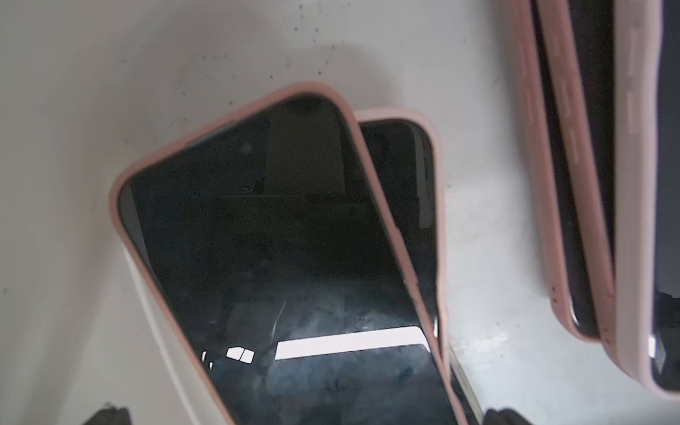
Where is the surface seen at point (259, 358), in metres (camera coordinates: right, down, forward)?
(-0.026, 0.043, 0.119)

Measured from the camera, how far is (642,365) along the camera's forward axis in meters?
0.127

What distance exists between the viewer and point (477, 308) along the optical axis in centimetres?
15.9

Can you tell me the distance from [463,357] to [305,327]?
0.079 metres

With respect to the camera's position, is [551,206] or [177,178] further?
[551,206]

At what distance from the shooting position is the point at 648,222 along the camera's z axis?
112 millimetres

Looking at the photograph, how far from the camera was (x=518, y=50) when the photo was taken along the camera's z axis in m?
0.120

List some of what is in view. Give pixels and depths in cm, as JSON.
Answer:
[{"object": "pink-cased phone", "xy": [285, 291], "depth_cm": 11.4}]

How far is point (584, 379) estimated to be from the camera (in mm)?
173

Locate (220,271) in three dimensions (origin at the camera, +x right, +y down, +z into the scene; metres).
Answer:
(-0.036, 0.016, 0.110)

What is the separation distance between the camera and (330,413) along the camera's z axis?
0.419 ft

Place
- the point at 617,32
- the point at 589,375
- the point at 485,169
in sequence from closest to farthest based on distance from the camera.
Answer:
the point at 617,32
the point at 485,169
the point at 589,375

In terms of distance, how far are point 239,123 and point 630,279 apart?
0.386 ft

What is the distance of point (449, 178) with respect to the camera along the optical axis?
0.469 ft

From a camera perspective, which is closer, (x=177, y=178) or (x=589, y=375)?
(x=177, y=178)

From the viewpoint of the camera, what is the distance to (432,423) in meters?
0.133

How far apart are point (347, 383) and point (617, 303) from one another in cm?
8.5

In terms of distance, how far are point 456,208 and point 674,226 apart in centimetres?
5.7
